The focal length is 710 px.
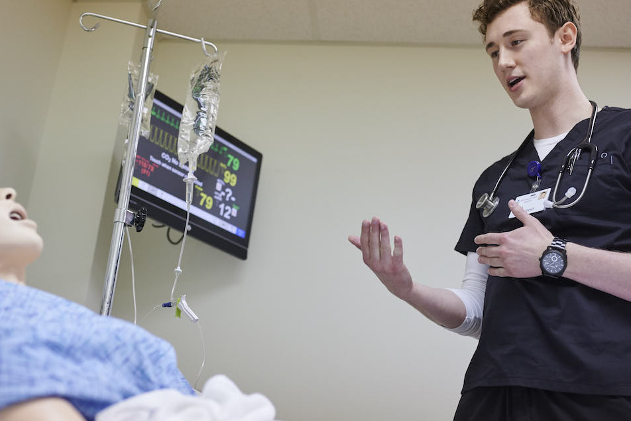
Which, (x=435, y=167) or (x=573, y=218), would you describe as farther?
(x=435, y=167)

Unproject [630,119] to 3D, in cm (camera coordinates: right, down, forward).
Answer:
(69, -20, 158)

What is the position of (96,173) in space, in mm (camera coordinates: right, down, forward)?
(-909, -153, 2905)

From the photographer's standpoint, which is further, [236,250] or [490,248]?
[236,250]

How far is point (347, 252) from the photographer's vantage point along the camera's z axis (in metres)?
3.00

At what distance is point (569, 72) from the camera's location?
1765 millimetres

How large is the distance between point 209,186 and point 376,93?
92cm

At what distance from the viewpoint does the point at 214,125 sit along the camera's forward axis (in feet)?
8.20

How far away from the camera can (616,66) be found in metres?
3.24

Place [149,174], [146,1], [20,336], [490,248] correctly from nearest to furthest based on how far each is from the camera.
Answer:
[20,336], [490,248], [149,174], [146,1]

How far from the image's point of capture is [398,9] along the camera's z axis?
10.2 ft

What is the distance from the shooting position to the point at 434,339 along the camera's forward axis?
285 cm

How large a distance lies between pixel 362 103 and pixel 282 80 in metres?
0.40

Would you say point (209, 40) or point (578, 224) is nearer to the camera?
point (578, 224)

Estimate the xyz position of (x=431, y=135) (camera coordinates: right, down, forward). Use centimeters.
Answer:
(52, -33, 317)

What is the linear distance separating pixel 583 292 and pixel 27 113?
7.58ft

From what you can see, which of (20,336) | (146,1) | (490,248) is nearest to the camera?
(20,336)

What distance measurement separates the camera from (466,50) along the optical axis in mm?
3308

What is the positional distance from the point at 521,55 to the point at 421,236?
4.46ft

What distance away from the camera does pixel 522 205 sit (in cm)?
162

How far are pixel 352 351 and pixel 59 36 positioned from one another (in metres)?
1.88

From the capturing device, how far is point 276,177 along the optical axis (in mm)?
3145

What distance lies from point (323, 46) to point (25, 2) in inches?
52.2
